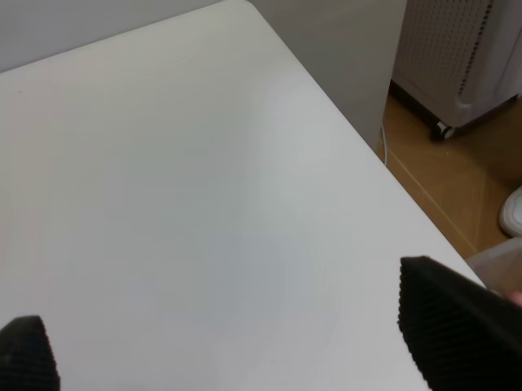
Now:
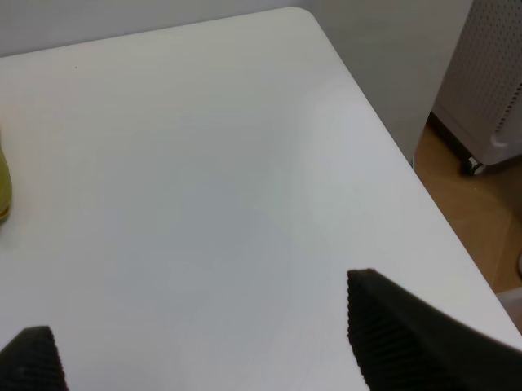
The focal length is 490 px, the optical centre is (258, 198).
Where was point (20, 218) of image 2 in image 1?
out of view
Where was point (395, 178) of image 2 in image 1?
[350, 157]
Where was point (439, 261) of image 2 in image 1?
[400, 233]
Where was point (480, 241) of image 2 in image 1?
[459, 203]
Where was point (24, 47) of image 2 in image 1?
out of view
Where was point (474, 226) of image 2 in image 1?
[451, 189]
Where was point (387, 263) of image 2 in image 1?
[349, 243]
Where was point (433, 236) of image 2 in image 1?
[392, 209]
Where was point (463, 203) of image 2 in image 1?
[438, 168]
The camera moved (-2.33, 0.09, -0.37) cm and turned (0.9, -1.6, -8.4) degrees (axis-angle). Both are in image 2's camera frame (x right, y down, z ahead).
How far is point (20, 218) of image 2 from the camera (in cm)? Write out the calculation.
Match in image 1: out of view, so can't triangulate
Depth by eye: about 39.9 cm
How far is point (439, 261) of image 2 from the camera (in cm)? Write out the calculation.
Match in image 1: (400, 233)
Lens distortion: small
Corrected for the turn = (400, 233) rotated by (-0.9, 1.6, 8.4) degrees = (408, 263)
Disparity in x = 408 - 439 = -31 px
Pixels from centre = 408 - 258 = 150 px
Depth = (focal length * move right - pixels from centre * move ahead) / disparity = (490 * (-2.33) - 150 * (-0.37)) / (-31) = (-1141.7 - (-55.5)) / (-31) = -1086.2 / (-31) = 35.0 cm
